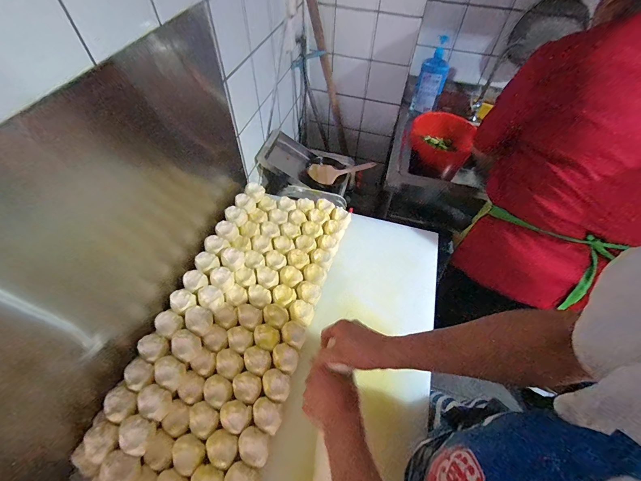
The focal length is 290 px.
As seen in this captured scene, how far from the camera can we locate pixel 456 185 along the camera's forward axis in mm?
1049

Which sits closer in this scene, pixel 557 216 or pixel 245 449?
pixel 245 449

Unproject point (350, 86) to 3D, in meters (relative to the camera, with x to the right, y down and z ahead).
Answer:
(0.123, -0.633, 1.215)

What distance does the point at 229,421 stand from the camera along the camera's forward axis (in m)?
0.535

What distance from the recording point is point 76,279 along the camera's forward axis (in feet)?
2.371

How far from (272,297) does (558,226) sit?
26.61 inches

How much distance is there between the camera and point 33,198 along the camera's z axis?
0.688 metres

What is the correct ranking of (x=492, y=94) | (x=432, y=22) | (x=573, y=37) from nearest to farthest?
1. (x=573, y=37)
2. (x=432, y=22)
3. (x=492, y=94)

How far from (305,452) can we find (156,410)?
386 millimetres

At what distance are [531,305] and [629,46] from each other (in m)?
0.561

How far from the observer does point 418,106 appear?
1.311 m

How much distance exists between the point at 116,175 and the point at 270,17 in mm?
621

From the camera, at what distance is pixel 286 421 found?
2.390 ft

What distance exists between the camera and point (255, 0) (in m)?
0.739

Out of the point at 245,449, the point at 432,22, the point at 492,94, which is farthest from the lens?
the point at 492,94

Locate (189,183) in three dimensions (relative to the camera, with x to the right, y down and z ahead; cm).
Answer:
(-42.2, -18.1, 94.5)

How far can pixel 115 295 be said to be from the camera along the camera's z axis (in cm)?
74.5

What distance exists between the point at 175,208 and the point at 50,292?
35.7cm

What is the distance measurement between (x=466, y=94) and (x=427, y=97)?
19.2 centimetres

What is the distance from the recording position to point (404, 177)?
3.639 ft

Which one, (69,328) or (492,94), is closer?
(69,328)

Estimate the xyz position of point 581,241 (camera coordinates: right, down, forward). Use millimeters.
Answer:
(583, 2, 659)

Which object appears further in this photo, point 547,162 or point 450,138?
point 450,138
